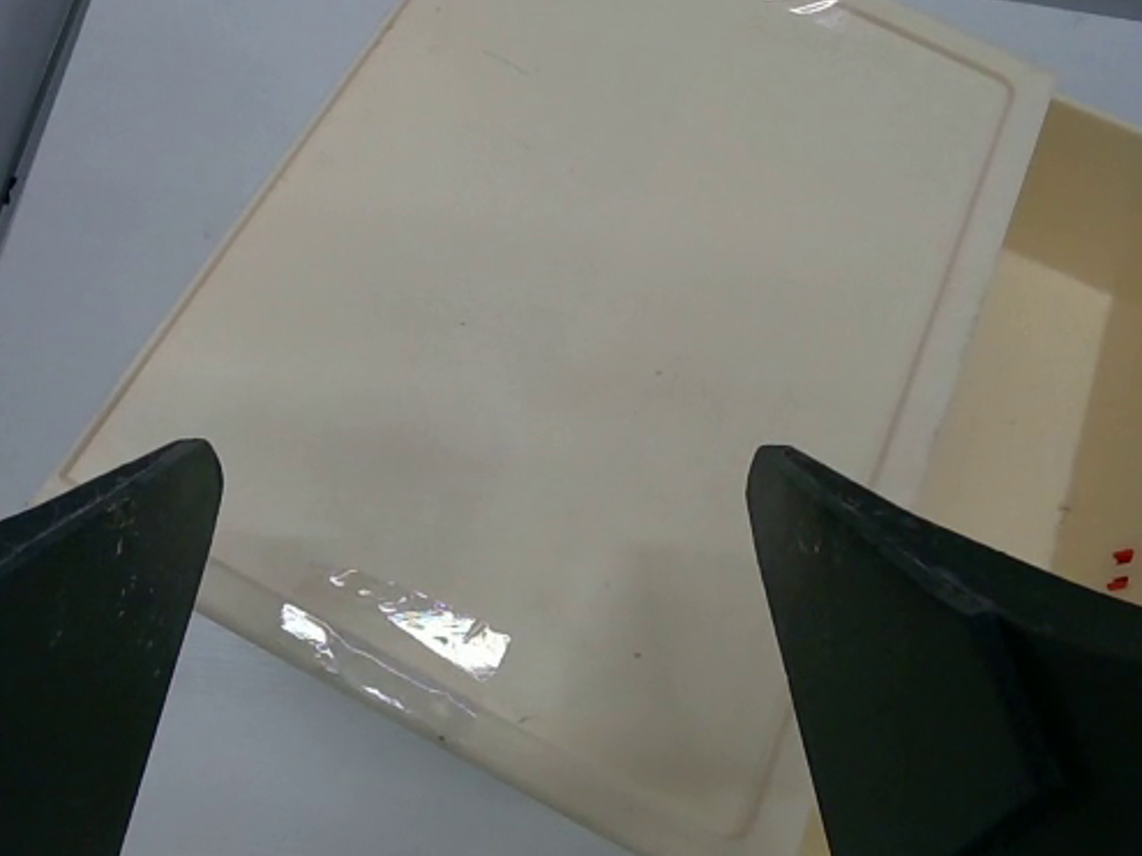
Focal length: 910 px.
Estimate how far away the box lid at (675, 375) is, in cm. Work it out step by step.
Physical span ≈ 16.3 cm
Edge pixels: (282, 171), (910, 498)
Span in pixels = √((910 - 282)² + (498 - 171)²) = 708 px
Depth = focal length × physical span / span in pixels = 910 × 16.3 / 708 = 21.0 cm
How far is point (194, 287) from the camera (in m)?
0.20
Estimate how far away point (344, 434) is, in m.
0.20
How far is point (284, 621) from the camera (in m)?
0.18
